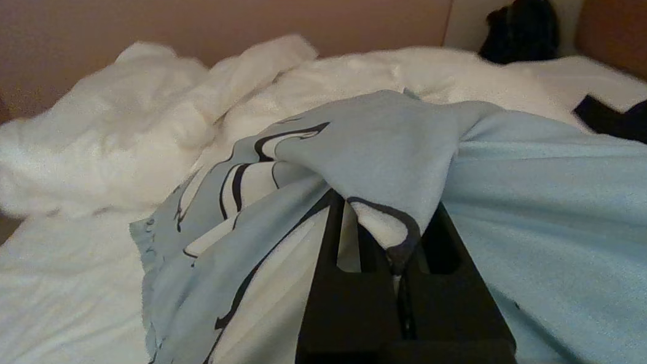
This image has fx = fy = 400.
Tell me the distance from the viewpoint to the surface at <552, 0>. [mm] 1742 mm.
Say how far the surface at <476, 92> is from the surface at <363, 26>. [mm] 1149 mm.
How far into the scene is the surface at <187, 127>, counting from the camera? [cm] 99.7 cm.
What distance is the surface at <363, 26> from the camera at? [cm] 205.1 cm.
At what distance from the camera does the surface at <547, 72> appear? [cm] 150.7 cm.
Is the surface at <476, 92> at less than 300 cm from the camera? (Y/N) Y.
